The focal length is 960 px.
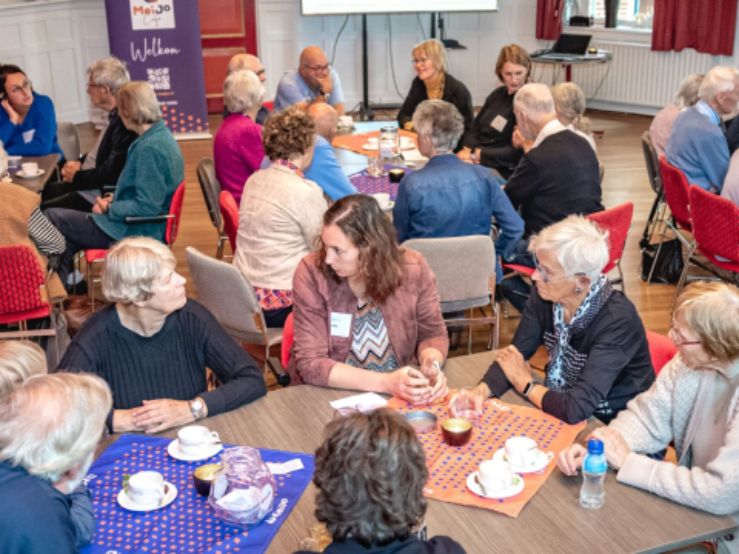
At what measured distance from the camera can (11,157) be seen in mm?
6032

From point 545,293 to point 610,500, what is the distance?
2.64ft

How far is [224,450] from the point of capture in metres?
2.63

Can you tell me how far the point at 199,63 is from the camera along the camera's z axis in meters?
9.78

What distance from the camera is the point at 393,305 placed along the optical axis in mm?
3283

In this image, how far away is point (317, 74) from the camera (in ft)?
22.4

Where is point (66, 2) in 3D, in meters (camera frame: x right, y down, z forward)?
(-3.15, -2.86, 10.18)

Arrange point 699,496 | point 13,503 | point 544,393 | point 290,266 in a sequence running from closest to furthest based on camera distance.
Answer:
point 13,503, point 699,496, point 544,393, point 290,266

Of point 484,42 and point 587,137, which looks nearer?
point 587,137

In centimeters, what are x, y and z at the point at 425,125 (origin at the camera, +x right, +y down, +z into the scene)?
(27, -72, 459)

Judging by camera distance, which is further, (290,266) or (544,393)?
(290,266)

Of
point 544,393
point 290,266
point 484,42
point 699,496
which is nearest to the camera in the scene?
point 699,496

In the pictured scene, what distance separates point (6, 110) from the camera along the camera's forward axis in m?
6.25

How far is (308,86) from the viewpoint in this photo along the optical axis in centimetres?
692

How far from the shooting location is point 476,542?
2.23m

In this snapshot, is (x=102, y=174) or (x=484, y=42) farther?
(x=484, y=42)

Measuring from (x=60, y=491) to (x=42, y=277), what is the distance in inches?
98.0

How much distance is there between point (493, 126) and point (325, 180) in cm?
195

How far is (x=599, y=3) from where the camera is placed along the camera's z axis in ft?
36.4

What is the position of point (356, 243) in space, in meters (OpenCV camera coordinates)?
(-0.04, -0.11, 3.12)

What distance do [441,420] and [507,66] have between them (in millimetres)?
4174

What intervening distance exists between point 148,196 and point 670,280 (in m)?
3.35

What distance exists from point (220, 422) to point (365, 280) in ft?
2.32
